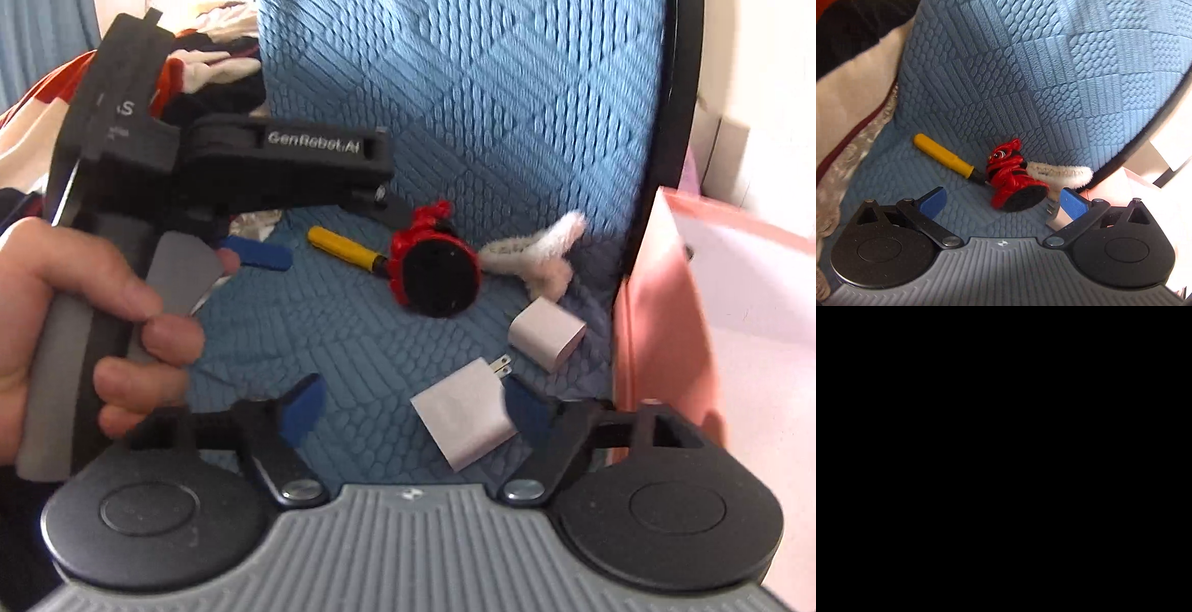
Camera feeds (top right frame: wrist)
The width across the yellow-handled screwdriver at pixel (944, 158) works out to 2 centimetres.
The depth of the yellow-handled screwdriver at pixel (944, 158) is 23 centimetres.
